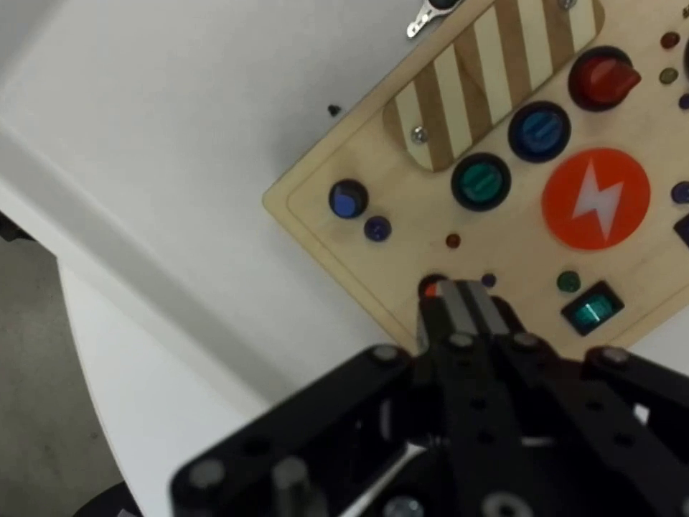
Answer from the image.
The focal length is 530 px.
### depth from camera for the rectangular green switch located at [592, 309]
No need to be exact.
21 cm

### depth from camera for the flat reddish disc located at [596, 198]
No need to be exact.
20 cm

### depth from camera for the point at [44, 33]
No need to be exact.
23 cm

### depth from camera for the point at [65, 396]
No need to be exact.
120 cm

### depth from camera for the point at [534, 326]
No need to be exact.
22 cm

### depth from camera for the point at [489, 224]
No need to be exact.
21 cm

